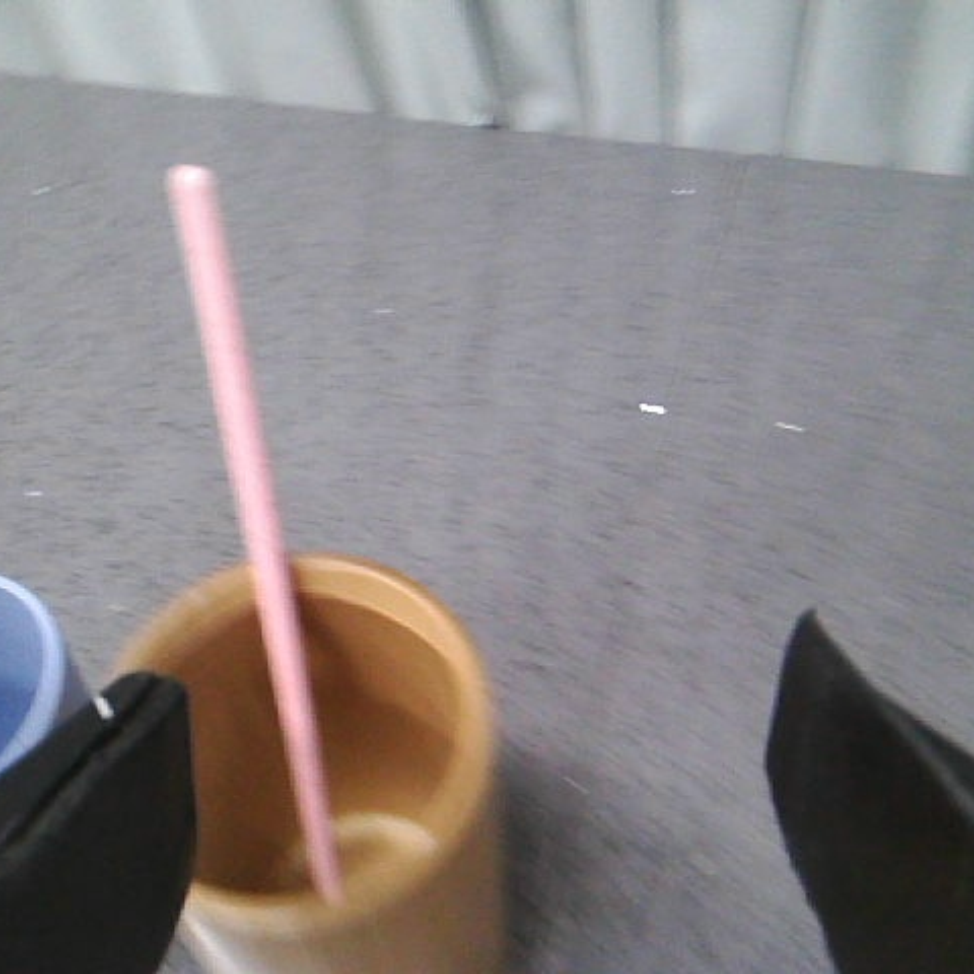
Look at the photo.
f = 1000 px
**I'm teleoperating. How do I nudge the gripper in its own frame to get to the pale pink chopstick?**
Left: 0.059 meters / up: 0.051 meters / forward: 0.118 meters

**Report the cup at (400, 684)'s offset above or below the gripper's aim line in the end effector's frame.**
Down: 0.069 meters

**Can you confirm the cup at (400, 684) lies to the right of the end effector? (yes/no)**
No

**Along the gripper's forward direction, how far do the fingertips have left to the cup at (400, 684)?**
Approx. 0.117 meters

